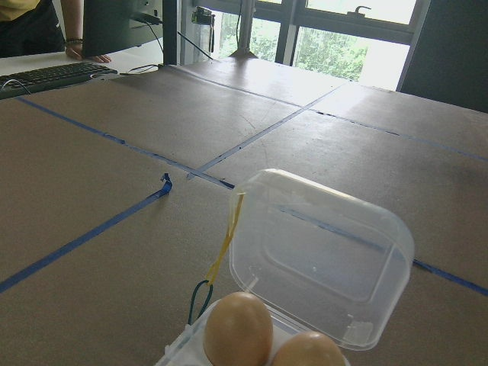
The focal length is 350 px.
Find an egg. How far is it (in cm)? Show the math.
Location: (238, 335)
Edges: (204, 329), (272, 329)
Apparent span = 272 − 204 = 68 px
Real span ≈ 4.0 cm
Depth = focal length × real span / apparent span = 350 × 4.0 / 68 = 20.6 cm
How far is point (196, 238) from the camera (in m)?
0.36
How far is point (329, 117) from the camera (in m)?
0.76
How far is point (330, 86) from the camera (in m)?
1.01
